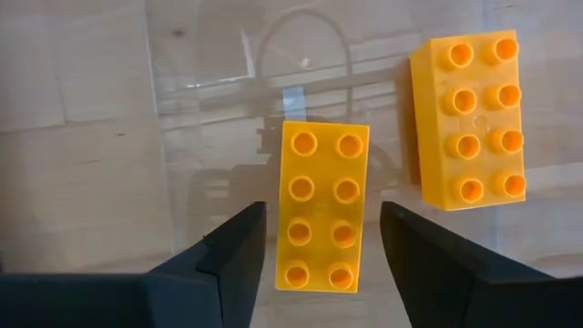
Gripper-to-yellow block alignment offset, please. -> Left 0.0 cm; up 0.5 cm
